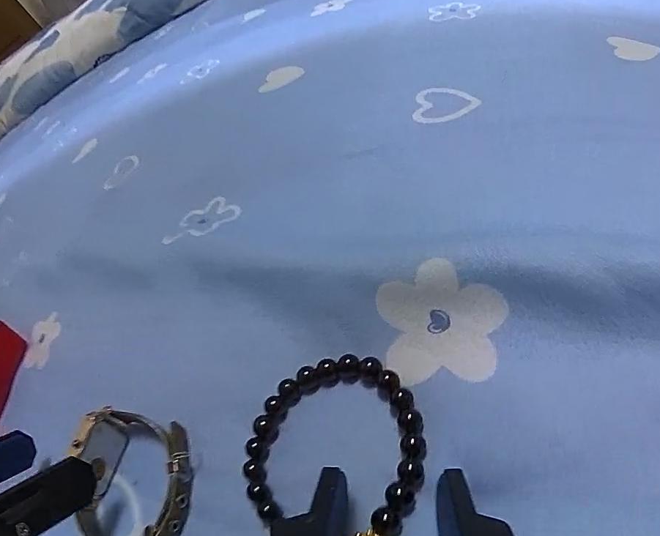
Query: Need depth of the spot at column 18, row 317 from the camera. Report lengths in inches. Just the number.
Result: 11.1
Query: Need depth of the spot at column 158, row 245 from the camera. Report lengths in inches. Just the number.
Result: 9.6
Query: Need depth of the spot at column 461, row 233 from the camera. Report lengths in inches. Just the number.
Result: 6.5
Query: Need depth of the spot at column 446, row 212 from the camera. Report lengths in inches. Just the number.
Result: 6.9
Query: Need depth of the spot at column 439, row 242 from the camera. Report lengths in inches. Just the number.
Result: 6.5
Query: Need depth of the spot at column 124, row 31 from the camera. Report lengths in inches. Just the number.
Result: 30.1
